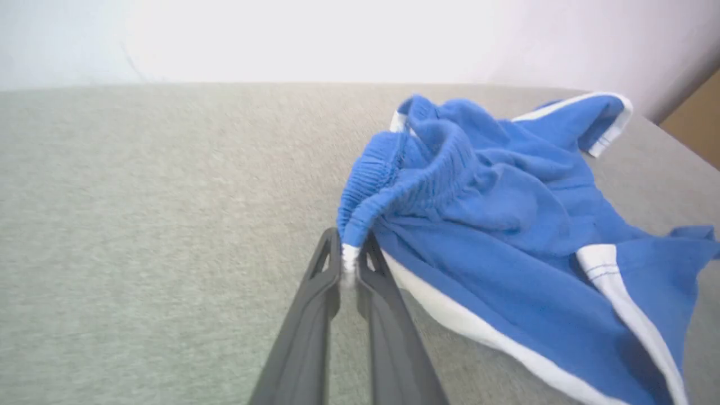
How far away does the blue fabric at 506,224 sit from the point where this was shot, in inches? Reply in plain English.
6.4 inches from the camera.

How far away does the spot at pixel 424,67 sit from the point where this was shot, in inches? Reply in plain English.
18.7 inches from the camera.

How far away does the spot at pixel 228,214 sit from the point where this was shot, in inches? Reply in plain English.
7.0 inches from the camera.

How far away does the spot at pixel 554,143 sit from the point where this was shot, in inches? Reply in plain English.
9.6 inches from the camera.

How far away does the spot at pixel 435,261 sit from the point where this was shot, in inches? Reply in plain English.
5.8 inches from the camera.

How far away does the spot at pixel 637,71 sit from the point where this was shot, in inches? Reply in plain English.
24.0 inches from the camera.

Camera-to-spot at pixel 226,128 range, in inches? Reply in plain English.
Maybe 9.3 inches.

Report the depth value at the spot at pixel 520,310. Report lengths in inches. Reply in plain English.
It's roughly 5.8 inches from the lens.

